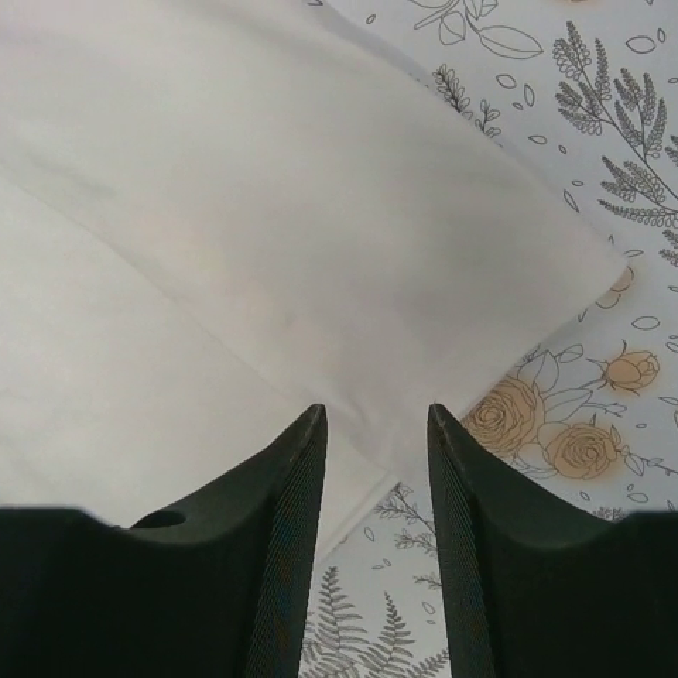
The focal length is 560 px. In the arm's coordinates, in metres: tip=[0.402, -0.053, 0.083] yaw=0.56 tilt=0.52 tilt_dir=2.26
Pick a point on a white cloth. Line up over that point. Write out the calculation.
White cloth: pixel (212, 225)
Going straight down, the gripper lands at: (391, 330)
Gap right in the image ≈ -0.067 m
Gap up in the image ≈ 0.040 m
Image right, in the arm's axes = (cos(yaw), sin(yaw)) = (cos(0.56), sin(0.56)) = (0.847, 0.531)
Image up, in the arm's axes = (-sin(yaw), cos(yaw)) = (-0.531, 0.847)
Move = gap right · image right + gap up · image up = -0.067 · (0.847, 0.531) + 0.040 · (-0.531, 0.847) = (-0.078, -0.002) m
Goal = tip + move = (0.402, -0.053) + (-0.078, -0.002) = (0.324, -0.055) m
Distance to move = √((-0.078)² + (-0.002)²) = 0.078 m
Lined up before the move (within 0.02 m)? 0.078 ≥ 0.02, so no
